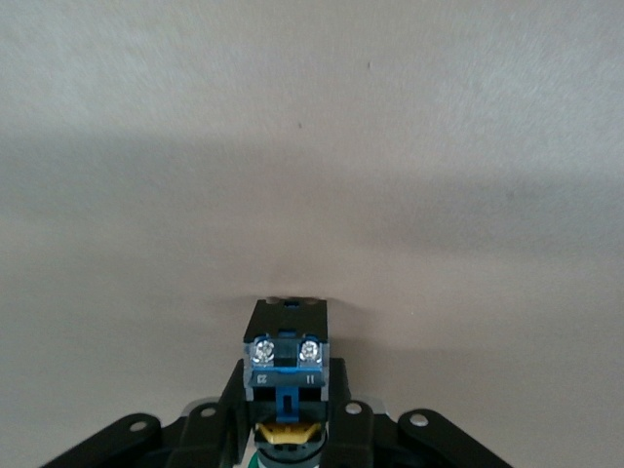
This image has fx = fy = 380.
Question: From where this photo was taken, how far away is the surface at (37, 45)?
Answer: Around 13.6 cm.

Question: The surface at (165, 127) to the surface at (76, 201), how far?
Answer: Around 4.9 cm.

Question: I want to know how far the surface at (485, 271) is from the camera.
Answer: Around 15.4 cm.

Question: More than 8 cm between the camera and the surface at (76, 201)?
Answer: Yes.

Question: The surface at (156, 47) vs the surface at (81, 360): is the first one nearer the camera?
Answer: Yes.

Question: Please report the distance between the lens and the surface at (165, 127).
Answer: Around 14.2 cm.

Question: What's the camera's distance to the surface at (433, 68)?
Answer: Around 13.4 cm.

Question: how far between the surface at (81, 360) and the surface at (37, 45)
Answer: Around 13.1 cm.

